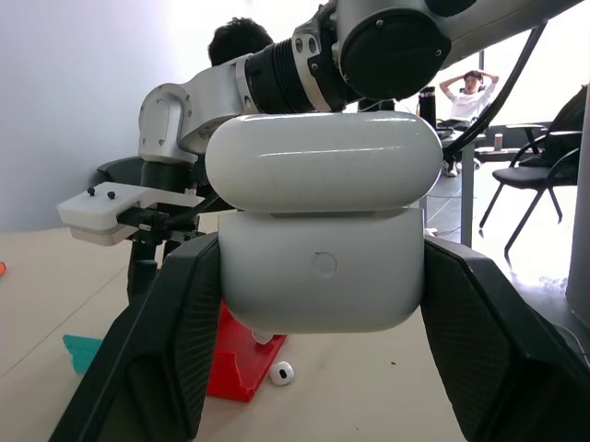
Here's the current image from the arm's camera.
dist the spot at 427,284 to the white case @ 322,235 (inches) ... 1.2
the spot at 234,89 depth (inches) ... 10.7
further back: the spot at 359,63 or the spot at 202,354 ... spot at 359,63
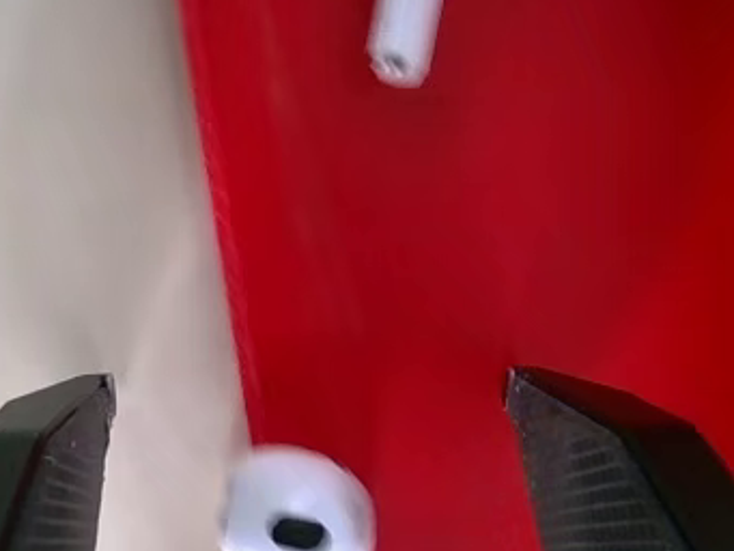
dist the spot at 108,61 to the spot at 110,283 (inches) ... 1.1
the spot at 698,498 depth (inches) ... 2.7
further back: the spot at 1,119 or the spot at 584,427 ... spot at 1,119
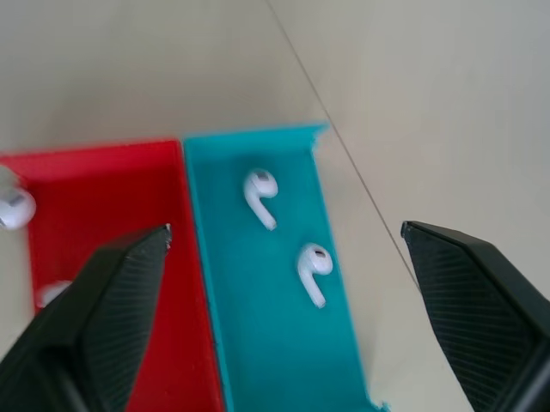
dist the spot at 214,345 to the spot at 39,203 (inches) ... 5.7
the spot at 514,283 depth (inches) ... 2.5
